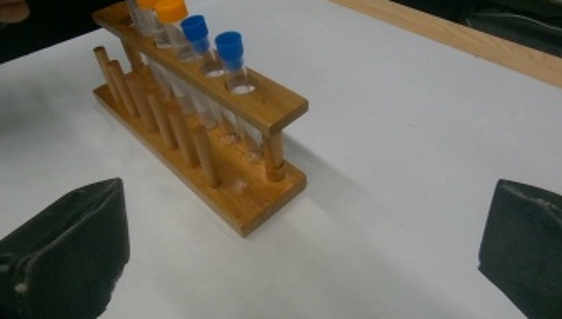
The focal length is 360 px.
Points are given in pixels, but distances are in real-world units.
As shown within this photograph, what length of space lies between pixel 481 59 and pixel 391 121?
154mm

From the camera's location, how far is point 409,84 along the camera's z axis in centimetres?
38.1

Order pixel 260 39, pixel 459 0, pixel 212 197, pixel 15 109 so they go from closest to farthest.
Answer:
1. pixel 212 197
2. pixel 15 109
3. pixel 260 39
4. pixel 459 0

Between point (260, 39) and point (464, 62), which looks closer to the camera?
point (464, 62)

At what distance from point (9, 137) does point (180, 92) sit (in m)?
0.189

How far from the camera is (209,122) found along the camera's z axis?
12.32 inches

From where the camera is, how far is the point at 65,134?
1.138 feet

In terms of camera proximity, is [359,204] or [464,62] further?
[464,62]

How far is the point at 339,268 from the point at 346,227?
3.3 cm

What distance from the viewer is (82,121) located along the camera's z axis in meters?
0.360

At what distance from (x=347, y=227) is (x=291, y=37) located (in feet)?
0.928

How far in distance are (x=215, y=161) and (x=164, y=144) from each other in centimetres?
5.2

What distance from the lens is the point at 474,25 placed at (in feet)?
5.452

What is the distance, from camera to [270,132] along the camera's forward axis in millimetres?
219

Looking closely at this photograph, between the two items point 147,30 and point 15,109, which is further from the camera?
point 15,109

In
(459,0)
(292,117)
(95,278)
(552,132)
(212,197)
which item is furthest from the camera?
(459,0)

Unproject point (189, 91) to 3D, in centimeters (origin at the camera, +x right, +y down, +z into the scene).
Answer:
(-7.4, -5.5, 28.9)

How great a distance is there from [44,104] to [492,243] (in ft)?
1.429

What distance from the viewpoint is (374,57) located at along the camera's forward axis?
16.49 inches

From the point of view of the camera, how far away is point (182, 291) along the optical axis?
232 millimetres

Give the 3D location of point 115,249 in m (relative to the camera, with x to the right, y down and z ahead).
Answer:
(-0.036, 0.020, 0.077)

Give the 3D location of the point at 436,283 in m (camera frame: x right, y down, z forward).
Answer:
(0.099, 0.079, 0.233)

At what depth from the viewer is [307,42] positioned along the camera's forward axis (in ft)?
1.472
